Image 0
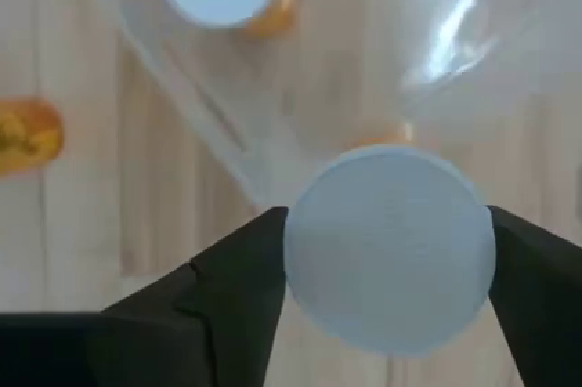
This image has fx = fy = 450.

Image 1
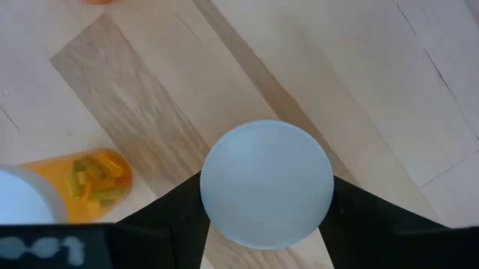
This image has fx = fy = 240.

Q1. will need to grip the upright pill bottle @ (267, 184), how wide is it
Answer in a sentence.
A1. To fit around the upright pill bottle @ (267, 184), the fingers should spread 1.8 inches.

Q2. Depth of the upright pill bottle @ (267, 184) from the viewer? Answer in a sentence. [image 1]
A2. The upright pill bottle @ (267, 184) appears at a camera distance of 3.2 inches.

